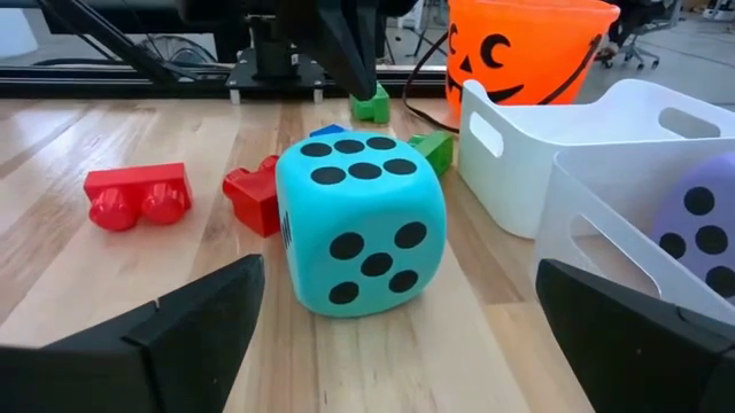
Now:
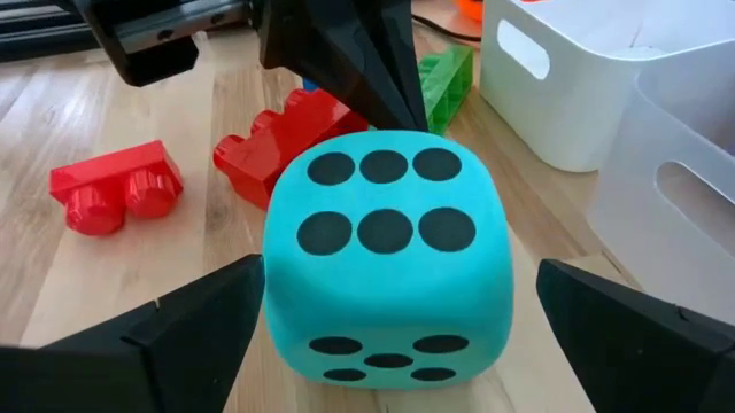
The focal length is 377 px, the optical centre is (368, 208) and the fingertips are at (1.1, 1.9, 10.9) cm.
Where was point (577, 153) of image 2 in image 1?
[522, 219]
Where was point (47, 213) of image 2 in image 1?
[72, 209]
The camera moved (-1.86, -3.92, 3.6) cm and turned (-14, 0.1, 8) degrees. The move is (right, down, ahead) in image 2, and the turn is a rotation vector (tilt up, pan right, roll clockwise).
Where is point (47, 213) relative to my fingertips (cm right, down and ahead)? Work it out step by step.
In image 1: (72, 209)
Lens distortion: small
Corrected for the turn = (72, 209) rotated by (14, -0.1, -8) degrees = (63, 158)
Parallax in y = 158 - 213 = -55 px
Pixels from centre = 158 - 208 = -50 px
Depth = (focal length * move down - pixels from centre * move ahead) / parallax = (377 * (-3.92) - (-50) * 3.6) / (-55) = (-1477.84 - (-180)) / (-55) = -1297.84 / (-55) = 23.6 cm
Right of the camera ≈ -20.3 cm
Down from the camera ≈ 0.4 cm
From the fingertips = (right, down, depth) - fingertips = (-20.3, 0.4, 23.6) - (1.1, 1.9, 10.9) = (-21.4, -1.5, 12.7) cm
Between the fingers? no
